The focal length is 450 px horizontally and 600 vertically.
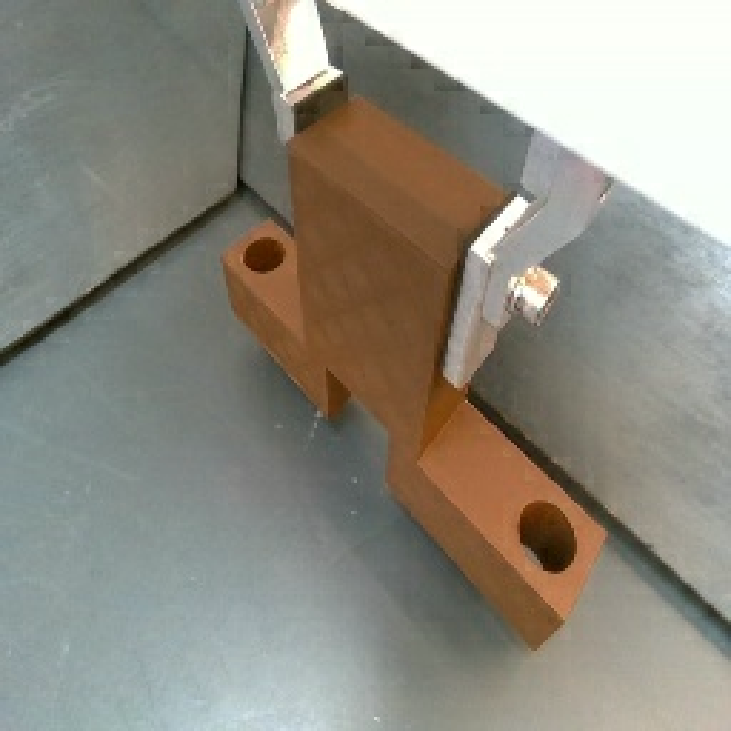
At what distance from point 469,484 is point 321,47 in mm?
127

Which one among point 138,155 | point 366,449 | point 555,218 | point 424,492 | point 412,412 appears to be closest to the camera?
point 555,218

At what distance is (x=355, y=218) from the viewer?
13.2 cm

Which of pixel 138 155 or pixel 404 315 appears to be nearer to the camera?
pixel 404 315

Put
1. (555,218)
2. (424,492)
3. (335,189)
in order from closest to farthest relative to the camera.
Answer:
(555,218) → (335,189) → (424,492)

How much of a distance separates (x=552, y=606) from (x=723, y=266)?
0.121m

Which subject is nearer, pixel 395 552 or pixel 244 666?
pixel 244 666

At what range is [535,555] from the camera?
0.189 m

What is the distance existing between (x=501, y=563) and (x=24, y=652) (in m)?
0.181

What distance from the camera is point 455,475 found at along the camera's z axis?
17.1cm

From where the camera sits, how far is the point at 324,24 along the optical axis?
271mm

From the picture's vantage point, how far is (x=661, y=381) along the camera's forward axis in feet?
0.593

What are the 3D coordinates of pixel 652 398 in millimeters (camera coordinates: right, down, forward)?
(121, 9, 182)

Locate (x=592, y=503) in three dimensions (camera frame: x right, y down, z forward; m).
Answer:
(0.106, 0.046, 0.200)

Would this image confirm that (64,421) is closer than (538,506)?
No

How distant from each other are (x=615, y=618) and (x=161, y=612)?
181 mm

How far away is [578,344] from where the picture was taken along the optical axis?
0.197 meters

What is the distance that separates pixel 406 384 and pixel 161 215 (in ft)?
0.659

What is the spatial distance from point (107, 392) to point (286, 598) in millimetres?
127

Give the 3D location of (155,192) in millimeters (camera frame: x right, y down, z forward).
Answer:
(-124, -82, 274)

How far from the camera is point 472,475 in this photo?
0.563 feet

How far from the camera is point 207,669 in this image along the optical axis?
6.57 inches

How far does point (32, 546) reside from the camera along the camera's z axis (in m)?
0.189
